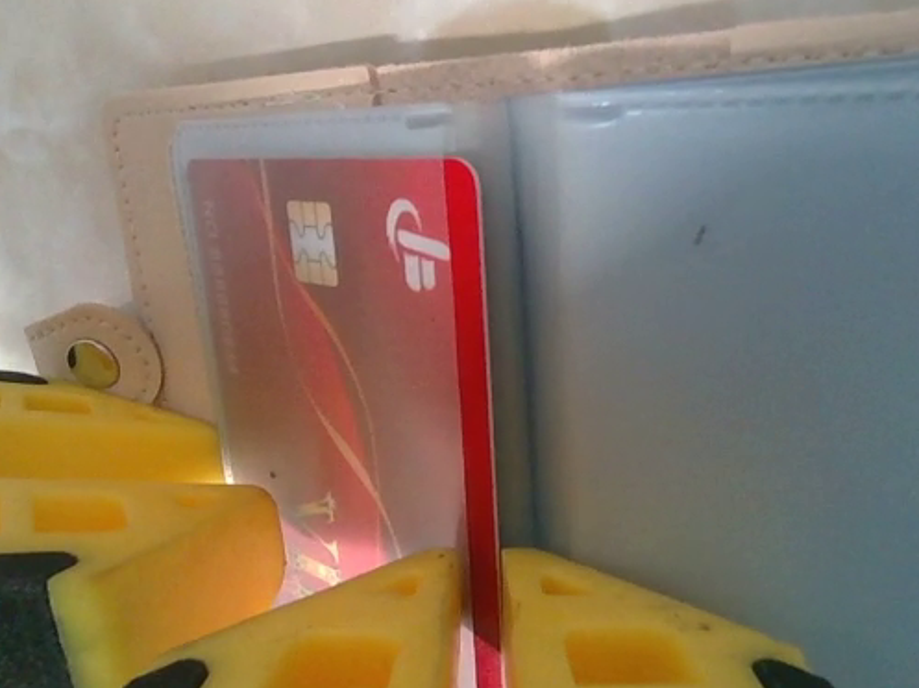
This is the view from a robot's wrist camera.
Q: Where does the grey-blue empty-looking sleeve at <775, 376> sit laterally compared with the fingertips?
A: Right 28 mm
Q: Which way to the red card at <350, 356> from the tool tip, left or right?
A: Left
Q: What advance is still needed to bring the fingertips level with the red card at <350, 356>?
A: 16 mm
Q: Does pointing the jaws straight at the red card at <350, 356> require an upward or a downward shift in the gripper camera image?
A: Up
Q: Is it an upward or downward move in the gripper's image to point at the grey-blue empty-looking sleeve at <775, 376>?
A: Up
